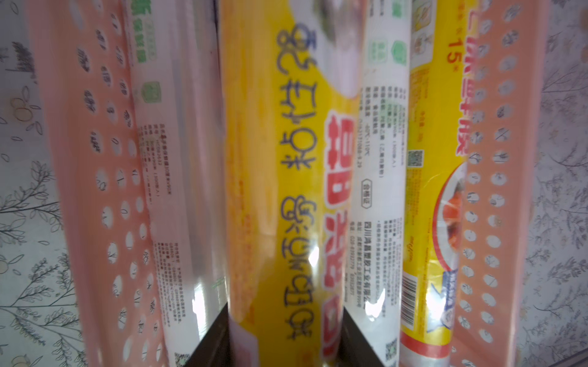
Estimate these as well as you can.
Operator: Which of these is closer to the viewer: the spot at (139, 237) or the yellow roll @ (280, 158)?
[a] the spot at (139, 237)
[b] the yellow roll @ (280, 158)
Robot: [b] the yellow roll @ (280, 158)
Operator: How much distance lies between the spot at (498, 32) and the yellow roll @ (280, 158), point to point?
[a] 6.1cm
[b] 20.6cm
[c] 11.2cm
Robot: [b] 20.6cm
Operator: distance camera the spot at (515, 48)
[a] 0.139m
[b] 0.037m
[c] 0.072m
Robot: [a] 0.139m
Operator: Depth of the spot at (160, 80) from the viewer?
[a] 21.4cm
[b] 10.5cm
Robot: [b] 10.5cm
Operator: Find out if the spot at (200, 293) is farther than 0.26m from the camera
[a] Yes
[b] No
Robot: [b] No
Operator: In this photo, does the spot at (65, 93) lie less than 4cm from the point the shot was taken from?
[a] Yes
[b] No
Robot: [b] No
